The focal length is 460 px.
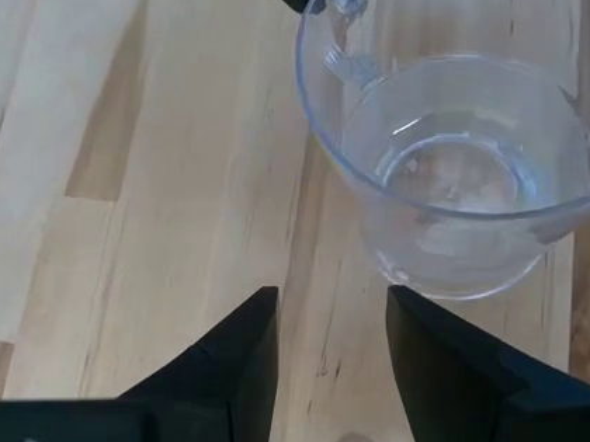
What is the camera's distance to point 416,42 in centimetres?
18.2

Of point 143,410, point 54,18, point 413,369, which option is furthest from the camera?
point 54,18

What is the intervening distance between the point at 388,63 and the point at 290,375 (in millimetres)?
127

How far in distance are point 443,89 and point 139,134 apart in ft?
0.436

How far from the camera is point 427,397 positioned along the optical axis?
3.16 inches

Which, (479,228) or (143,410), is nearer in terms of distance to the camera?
(143,410)

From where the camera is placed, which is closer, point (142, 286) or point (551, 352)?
point (551, 352)

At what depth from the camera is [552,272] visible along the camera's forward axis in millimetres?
150

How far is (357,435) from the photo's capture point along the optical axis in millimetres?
155

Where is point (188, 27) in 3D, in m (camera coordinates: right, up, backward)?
(-0.050, 0.092, -0.215)

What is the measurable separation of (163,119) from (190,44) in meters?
0.039

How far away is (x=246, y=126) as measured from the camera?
19.4 centimetres

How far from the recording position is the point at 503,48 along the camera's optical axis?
0.172 meters

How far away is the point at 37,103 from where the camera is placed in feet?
0.759

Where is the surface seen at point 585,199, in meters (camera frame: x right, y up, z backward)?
(0.096, 0.007, -0.149)

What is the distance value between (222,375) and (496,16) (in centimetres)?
17.4

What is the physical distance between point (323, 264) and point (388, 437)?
6.3 centimetres

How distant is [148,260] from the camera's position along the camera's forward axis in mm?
193

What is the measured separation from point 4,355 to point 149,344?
0.074 m

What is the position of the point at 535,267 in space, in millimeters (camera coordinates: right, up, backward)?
(81, -16, -152)

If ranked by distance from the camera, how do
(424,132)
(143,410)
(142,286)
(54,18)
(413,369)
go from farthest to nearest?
(54,18) → (142,286) → (424,132) → (413,369) → (143,410)

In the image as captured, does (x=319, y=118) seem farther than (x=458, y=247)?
Yes

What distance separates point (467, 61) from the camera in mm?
174
